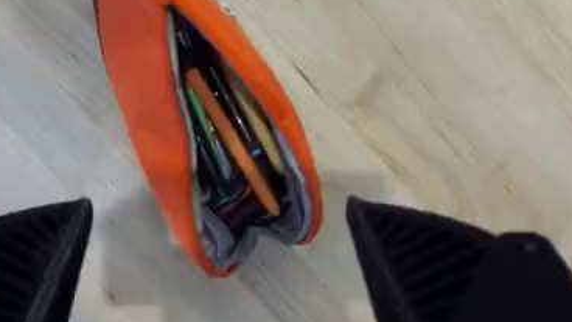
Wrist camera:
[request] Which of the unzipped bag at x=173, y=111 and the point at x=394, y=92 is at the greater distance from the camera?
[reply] The point at x=394, y=92.
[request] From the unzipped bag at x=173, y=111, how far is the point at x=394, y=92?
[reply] 18.4 cm.
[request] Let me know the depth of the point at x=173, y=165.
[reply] 32.9 cm.
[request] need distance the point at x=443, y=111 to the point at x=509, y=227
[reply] 10.0 cm.
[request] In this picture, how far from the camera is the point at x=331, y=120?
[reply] 42.6 cm.
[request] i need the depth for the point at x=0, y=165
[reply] 38.0 cm.
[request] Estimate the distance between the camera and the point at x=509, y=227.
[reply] 44.8 cm.
